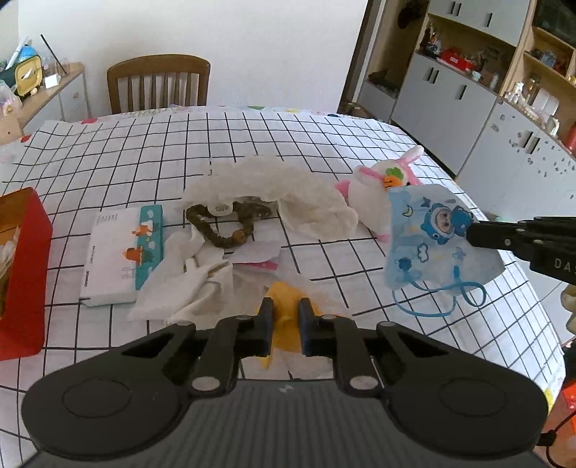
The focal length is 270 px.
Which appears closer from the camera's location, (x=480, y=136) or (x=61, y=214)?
(x=61, y=214)

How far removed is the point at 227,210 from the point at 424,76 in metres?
2.519

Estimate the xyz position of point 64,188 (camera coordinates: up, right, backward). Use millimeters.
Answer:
(76, -329, -296)

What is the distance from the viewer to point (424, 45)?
1.793m

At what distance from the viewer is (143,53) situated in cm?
80.7

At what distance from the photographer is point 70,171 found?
0.322m

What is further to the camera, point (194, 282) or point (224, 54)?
point (224, 54)

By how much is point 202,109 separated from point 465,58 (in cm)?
243.8

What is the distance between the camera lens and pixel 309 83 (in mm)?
1190

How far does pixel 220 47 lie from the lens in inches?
36.27

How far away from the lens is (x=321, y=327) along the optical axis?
0.101 meters

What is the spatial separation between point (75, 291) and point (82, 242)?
0.067 m

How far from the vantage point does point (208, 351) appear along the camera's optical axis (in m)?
0.074

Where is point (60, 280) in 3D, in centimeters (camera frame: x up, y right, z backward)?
(-4.3, -24.0, -21.0)

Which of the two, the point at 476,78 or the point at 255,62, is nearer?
the point at 255,62

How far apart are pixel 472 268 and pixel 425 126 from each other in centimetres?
241.8

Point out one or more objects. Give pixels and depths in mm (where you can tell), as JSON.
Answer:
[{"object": "red box", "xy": [21, 273]}, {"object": "cream cloth", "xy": [273, 187], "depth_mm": 286}, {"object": "yellow duck toy", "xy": [286, 332]}, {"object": "wooden chair", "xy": [158, 83], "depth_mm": 903}, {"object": "blue cartoon face mask", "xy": [428, 237], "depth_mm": 201}, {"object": "checked tablecloth", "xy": [143, 158], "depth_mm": 368}]

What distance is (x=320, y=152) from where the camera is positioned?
0.461 meters
